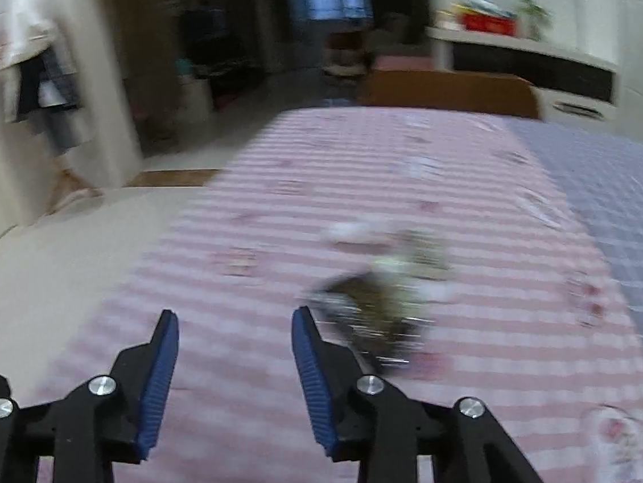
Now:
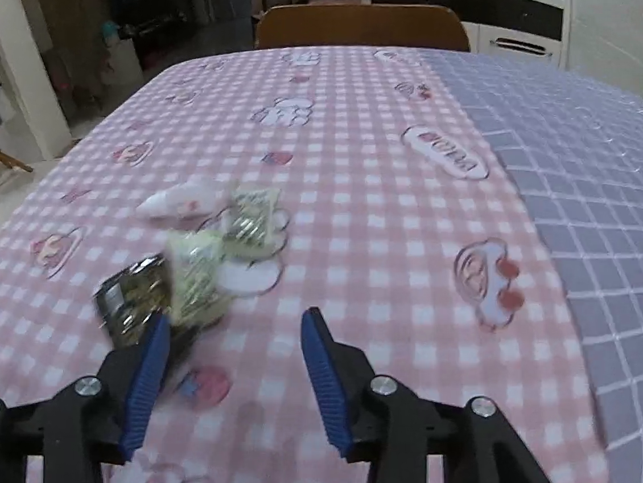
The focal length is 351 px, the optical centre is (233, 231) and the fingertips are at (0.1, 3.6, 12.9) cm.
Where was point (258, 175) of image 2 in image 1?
[412, 217]
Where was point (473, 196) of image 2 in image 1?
[566, 243]
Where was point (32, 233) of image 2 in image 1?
[211, 246]
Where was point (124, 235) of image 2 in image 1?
[314, 255]
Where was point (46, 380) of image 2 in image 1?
[271, 371]
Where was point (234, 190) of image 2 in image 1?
[401, 227]
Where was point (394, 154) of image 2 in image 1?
[507, 209]
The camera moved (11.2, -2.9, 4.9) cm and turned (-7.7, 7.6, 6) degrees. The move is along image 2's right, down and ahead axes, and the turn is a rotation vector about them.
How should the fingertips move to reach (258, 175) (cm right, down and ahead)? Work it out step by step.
Match in image 1: (412, 217)
Lens distortion: too large to triangulate
Estimated depth: about 28.4 cm
Right of the camera = (x - centre x) * depth / focal length = (258 - 233) * 28.4 / 351 = 2.0 cm
Down from the camera = (y - centre y) * depth / focal length = (175 - 231) * 28.4 / 351 = -4.5 cm
Offset = (right, down, depth) - fingertips = (2.0, -4.5, 28.4) - (0.1, 3.6, 12.9) = (1.9, -8.1, 15.5) cm
Between the fingers? no
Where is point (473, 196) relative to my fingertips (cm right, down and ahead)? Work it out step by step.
Match in image 1: (566, 243)
Lens distortion: too large to triangulate
Estimated depth: about 21.7 cm
Right of the camera: about 18.0 cm
Down from the camera: about -2.6 cm
Offset = (right, down, depth) - fingertips = (18.0, -2.6, 21.7) - (0.1, 3.6, 12.9) = (17.9, -6.2, 8.8) cm
Between the fingers? no
